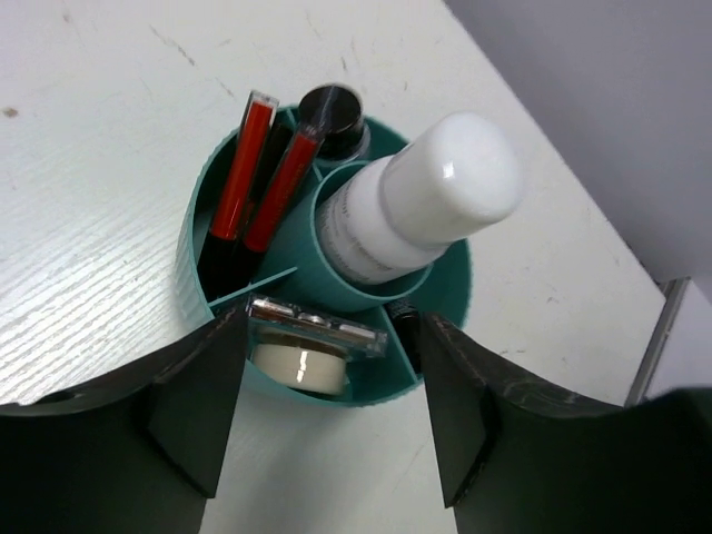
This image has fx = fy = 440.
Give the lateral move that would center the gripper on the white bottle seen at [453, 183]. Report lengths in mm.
right by 35 mm

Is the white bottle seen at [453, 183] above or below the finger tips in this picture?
above

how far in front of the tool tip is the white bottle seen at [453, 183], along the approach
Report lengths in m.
about 0.015 m

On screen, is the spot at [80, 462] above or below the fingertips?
below

